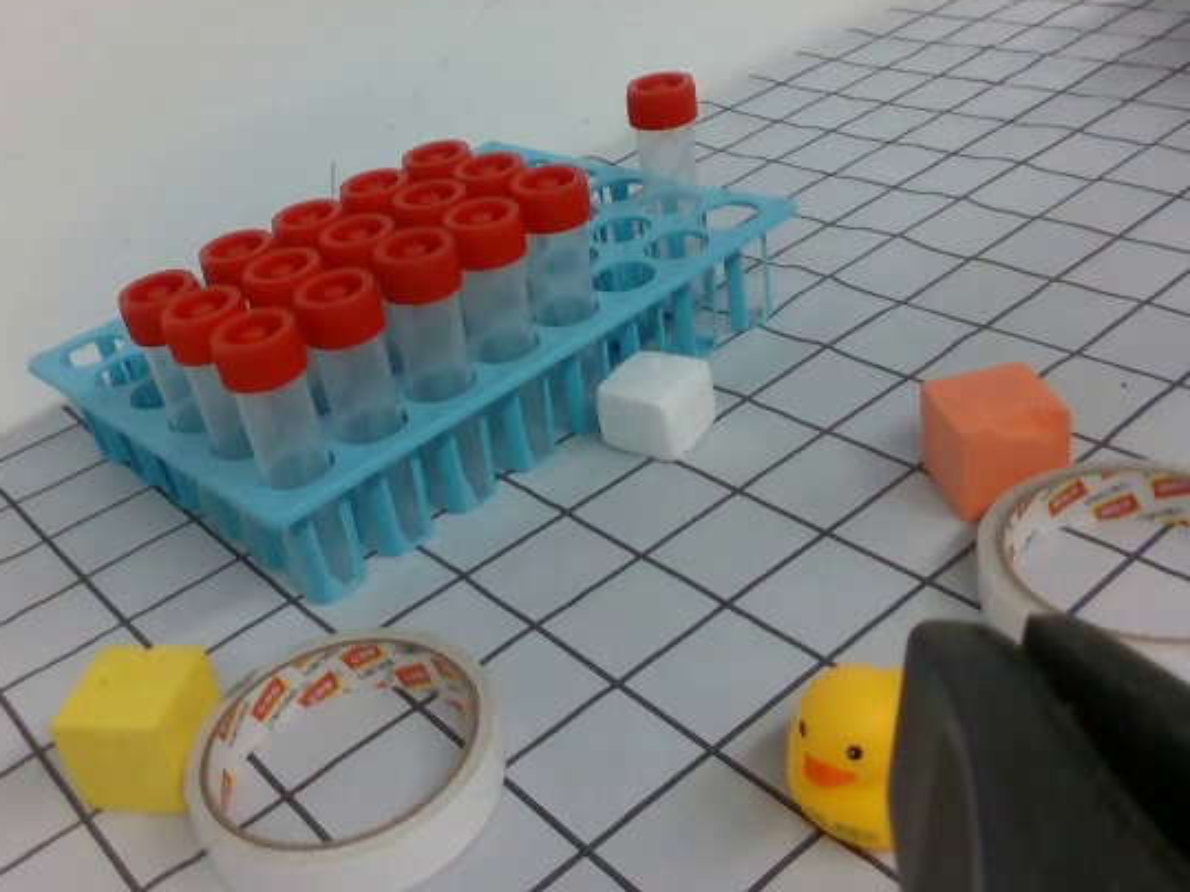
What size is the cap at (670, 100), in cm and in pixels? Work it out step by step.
Real size ≈ 2.8 cm
Opposite edges: (628, 100), (696, 100)
Size in the image = 696 − 628 = 68 px
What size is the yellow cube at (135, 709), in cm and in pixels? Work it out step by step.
Real size ≈ 4.5 cm
Opposite edges: (135, 648), (135, 809)
Size in the image = 809 − 648 = 161 px
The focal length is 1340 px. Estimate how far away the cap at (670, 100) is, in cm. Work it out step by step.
Depth = focal length × real size / size in the image = 1340 × 2.8 / 68 = 55.2 cm
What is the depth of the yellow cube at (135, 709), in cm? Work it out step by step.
Depth = focal length × real size / size in the image = 1340 × 4.5 / 161 = 37.5 cm
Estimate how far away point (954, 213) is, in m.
0.65
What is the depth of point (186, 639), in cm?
46.0
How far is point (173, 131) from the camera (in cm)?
62.0
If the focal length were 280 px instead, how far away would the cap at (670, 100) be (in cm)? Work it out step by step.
Depth = focal length × real size / size in the image = 280 × 2.8 / 68 = 11.5 cm
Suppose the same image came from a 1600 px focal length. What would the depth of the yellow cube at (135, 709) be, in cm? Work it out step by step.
Depth = focal length × real size / size in the image = 1600 × 4.5 / 161 = 44.7 cm
